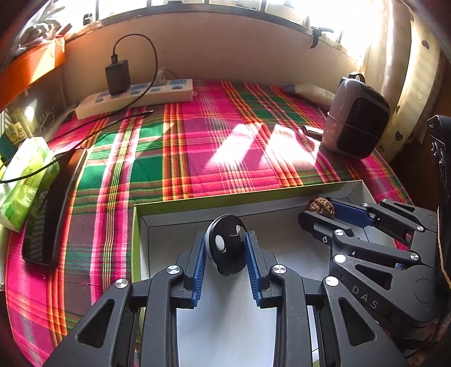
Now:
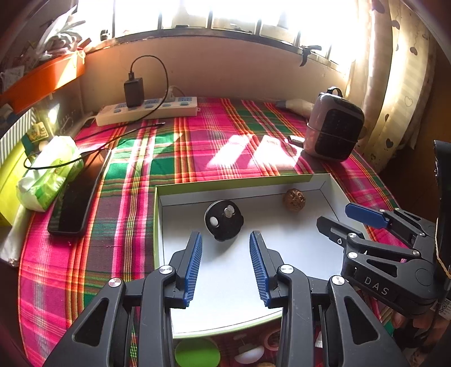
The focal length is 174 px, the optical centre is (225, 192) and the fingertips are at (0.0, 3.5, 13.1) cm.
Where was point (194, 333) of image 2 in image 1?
out of view
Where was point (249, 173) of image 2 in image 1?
[262, 177]
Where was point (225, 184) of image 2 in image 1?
[230, 199]
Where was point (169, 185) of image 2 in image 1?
[153, 203]
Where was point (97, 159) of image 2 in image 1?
[70, 162]
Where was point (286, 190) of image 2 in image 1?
[309, 201]
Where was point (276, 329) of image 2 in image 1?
out of view
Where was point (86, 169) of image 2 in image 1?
[61, 174]
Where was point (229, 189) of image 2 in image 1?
[235, 205]
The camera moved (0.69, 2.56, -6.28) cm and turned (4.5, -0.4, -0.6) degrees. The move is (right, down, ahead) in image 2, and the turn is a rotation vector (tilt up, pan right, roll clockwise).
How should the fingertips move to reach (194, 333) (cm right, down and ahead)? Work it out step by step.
Same point in image 1: out of view, so can't triangulate
Depth by eye ≈ 9.1 cm
Right of the camera ≈ -2.2 cm
Down from the camera ≈ 9.9 cm
Offset = (right, down, depth) − fingertips = (-2.2, 9.9, 9.1) − (0.0, 3.5, 13.1) = (-2.2, 6.4, -4.0) cm
Between the fingers? no
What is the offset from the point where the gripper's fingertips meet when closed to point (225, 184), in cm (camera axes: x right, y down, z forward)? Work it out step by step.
Same point in image 1: (230, 199)
Lens distortion: small
Without the rotation = (230, 199) rotated by (-4.5, 0.4, 0.6) degrees = (231, 213)
Shift in y = 213 − 184 = 29 px
Pixels from centre = 213 − 192 = 21 px
Depth = (focal length × move down − pixels from centre × move ahead) ÷ shift = (174 × 2.56 − 21 × (-6.28)) ÷ 29 = (445.44 − (-131.88)) ÷ 29 = 577.32 ÷ 29 = 19.9 cm
Right of the camera = (x − centre x) × depth ÷ focal length = (225 − 225) × 19.9 ÷ 174 = 0.0 cm
Down from the camera = (y − centre y) × depth ÷ focal length = (184 − 192) × 19.9 ÷ 174 = -0.9 cm
Offset = (right, down, depth) − fingertips = (0.0, -0.9, 19.9) − (0.0, 3.5, 13.1) = (0.0, -4.4, 6.8) cm
Between the fingers? no
